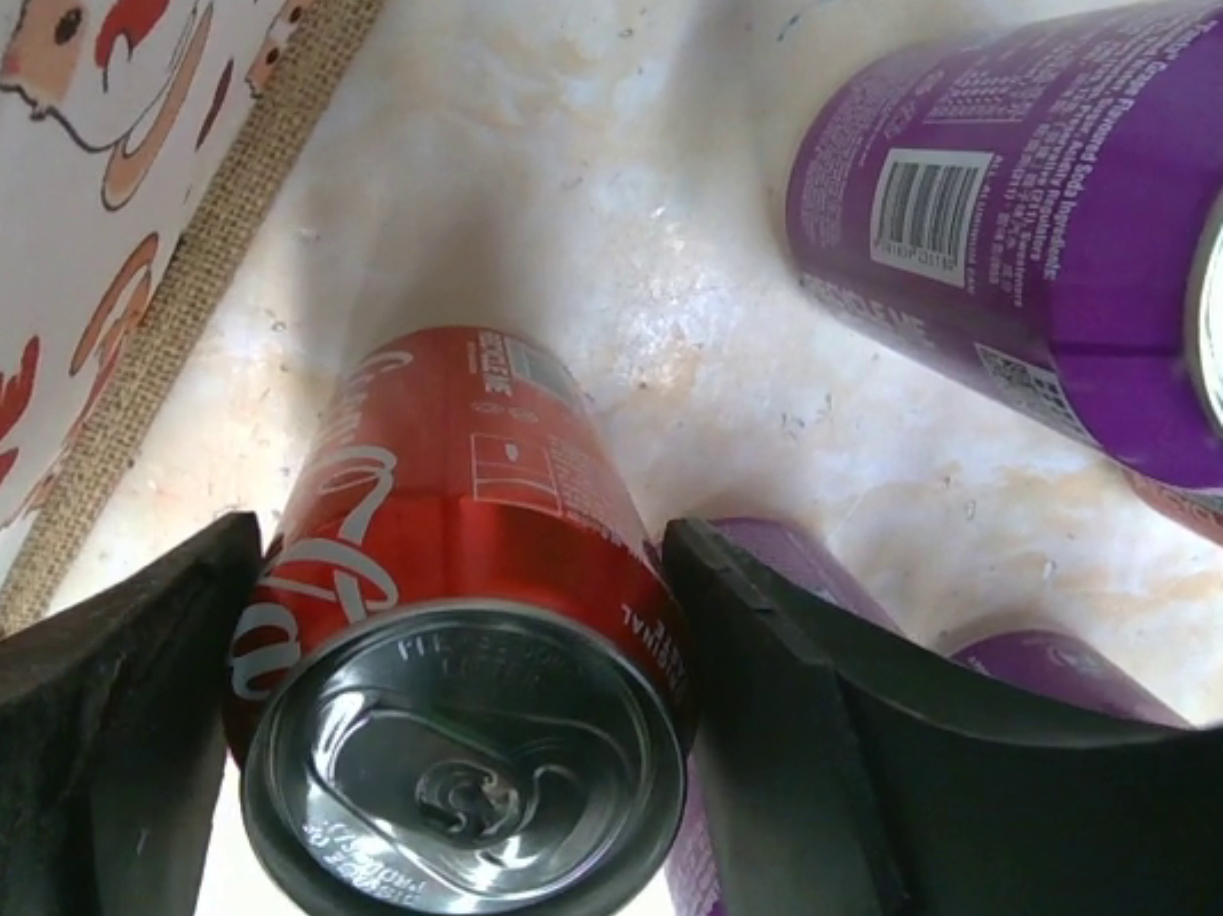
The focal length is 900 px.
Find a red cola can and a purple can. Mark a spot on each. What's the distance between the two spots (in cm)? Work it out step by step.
Red cola can: at (461, 711), depth ≈ 10.3 cm
Purple can: at (1001, 207), depth ≈ 12.0 cm
Gap across the image ≈ 9.5 cm
Depth gap = 12.0 - 10.3 = 1.7 cm
Distance = √(gap across the image² + depth gap²) = √(9.5² + 1.7²) = 9.7 cm
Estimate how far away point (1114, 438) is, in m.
0.114
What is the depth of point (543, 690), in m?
0.103
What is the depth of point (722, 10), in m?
0.190
